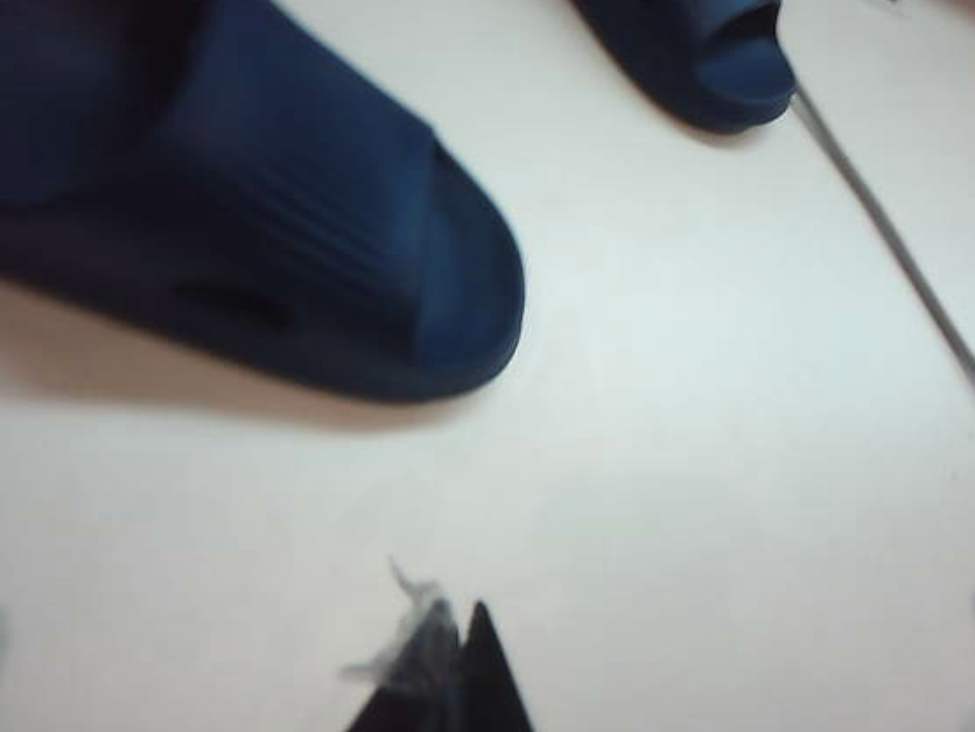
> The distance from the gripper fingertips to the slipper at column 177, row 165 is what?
16.3 centimeters
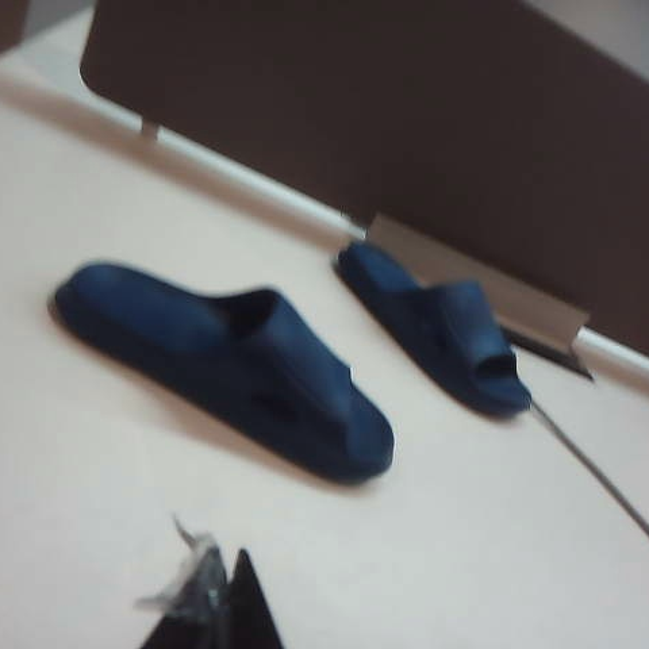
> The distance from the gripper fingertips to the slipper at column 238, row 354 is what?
33.1 centimeters
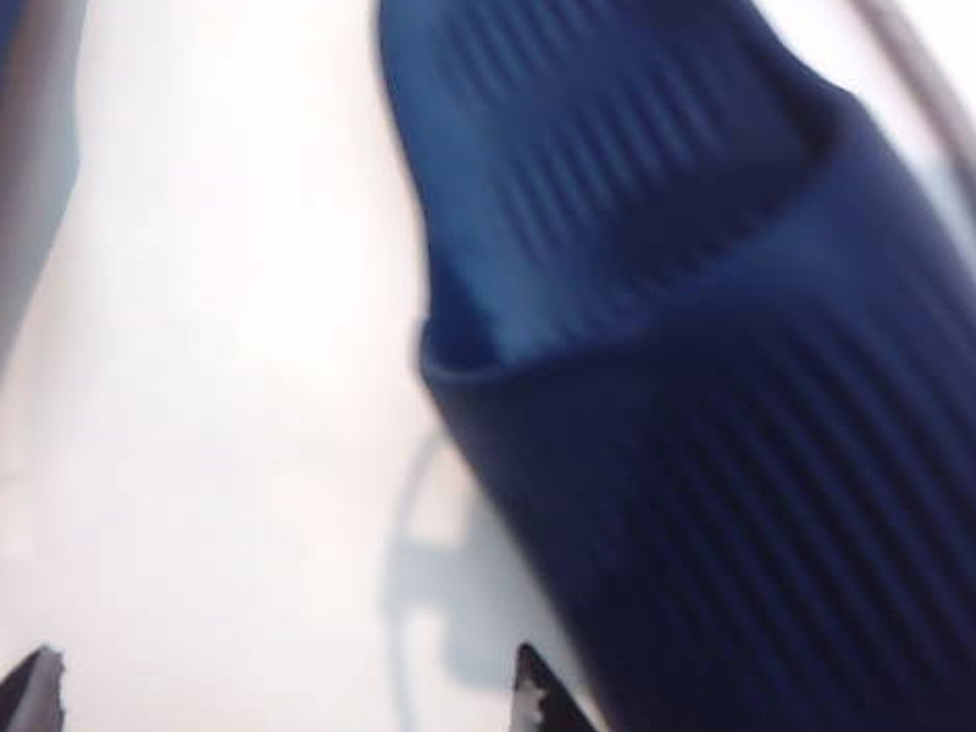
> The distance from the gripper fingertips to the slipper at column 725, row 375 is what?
8.8 centimeters
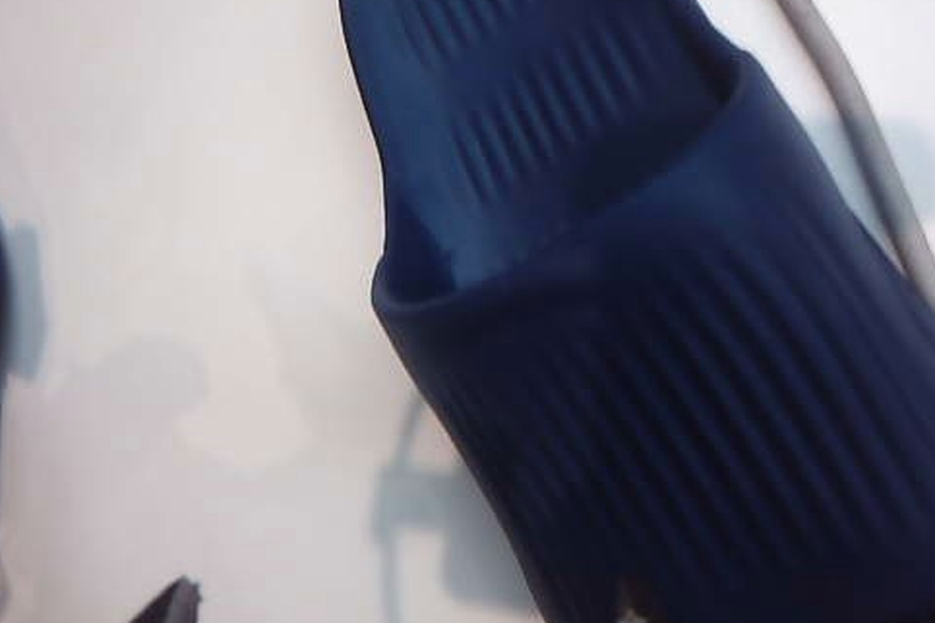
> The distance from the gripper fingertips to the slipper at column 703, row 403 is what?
8.1 centimeters
